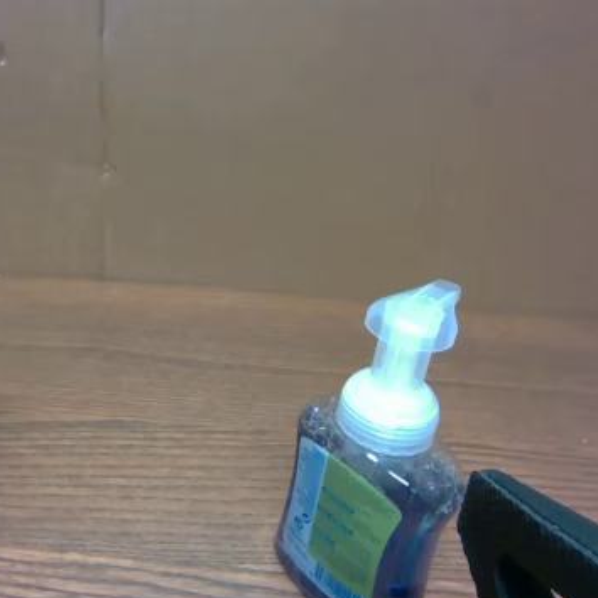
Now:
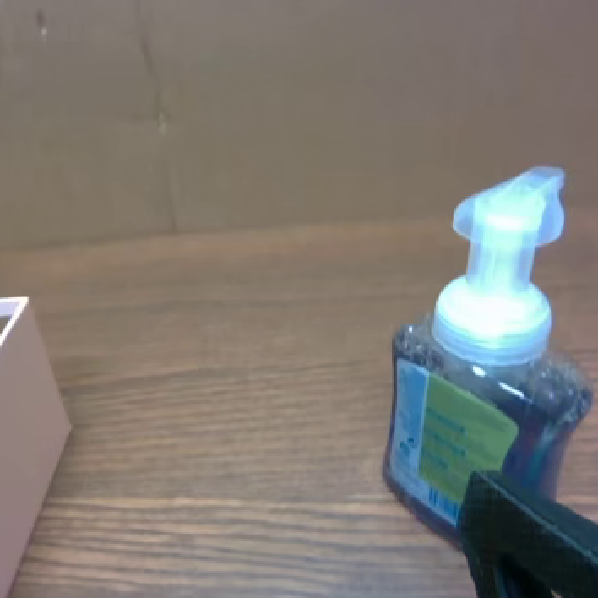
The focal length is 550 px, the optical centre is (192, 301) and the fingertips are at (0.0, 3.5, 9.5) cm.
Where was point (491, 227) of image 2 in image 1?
[396, 329]
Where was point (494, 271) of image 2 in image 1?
[395, 367]
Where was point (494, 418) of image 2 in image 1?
[381, 503]
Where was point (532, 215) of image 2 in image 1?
[432, 323]
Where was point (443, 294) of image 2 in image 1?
[349, 382]
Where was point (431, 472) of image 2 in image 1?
[320, 548]
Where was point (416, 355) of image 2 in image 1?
[319, 436]
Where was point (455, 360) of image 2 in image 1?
[353, 445]
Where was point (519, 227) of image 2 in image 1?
[420, 332]
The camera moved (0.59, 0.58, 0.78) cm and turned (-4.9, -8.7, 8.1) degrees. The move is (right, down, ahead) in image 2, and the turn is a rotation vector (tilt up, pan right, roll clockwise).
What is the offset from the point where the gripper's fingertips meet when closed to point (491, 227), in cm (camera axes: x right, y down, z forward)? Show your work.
Match in image 1: (396, 329)
Lens distortion: small
Corrected for the turn = (396, 329) rotated by (4.9, 8.7, -8.1) degrees = (496, 245)
Parallax in y = 245 - 227 = 18 px
Pixels from centre = 245 - 301 = -56 px
Depth = (focal length * move down - pixels from centre * move ahead) / parallax = (550 * 0.58 - (-56) * 0.78) / 18 = (319 - (-43.68)) / 18 = 362.68 / 18 = 20.1 cm
Right of the camera = (x - centre x) * depth / focal length = (491 - 192) * 20.1 / 550 = 10.9 cm
Down from the camera = (y - centre y) * depth / focal length = (227 - 301) * 20.1 / 550 = -2.7 cm
Offset = (right, down, depth) - fingertips = (10.9, -2.7, 20.1) - (0.0, 3.5, 9.5) = (10.9, -6.2, 10.6) cm
Would closing now pinch that exact spot? no
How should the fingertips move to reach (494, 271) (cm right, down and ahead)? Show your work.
Match in image 1: (395, 367)
Lens distortion: small, but there's too little parallax to triangulate reliably
Depth by eye ~ 20.4 cm
Right of the camera = (x - centre x) * depth / focal length = (494 - 192) * 20.4 / 550 = 11.2 cm
Down from the camera = (y - centre y) * depth / focal length = (271 - 301) * 20.4 / 550 = -1.1 cm
Offset = (right, down, depth) - fingertips = (11.2, -1.1, 20.4) - (0.0, 3.5, 9.5) = (11.2, -4.6, 10.9) cm
Would closing now pinch that exact spot? no
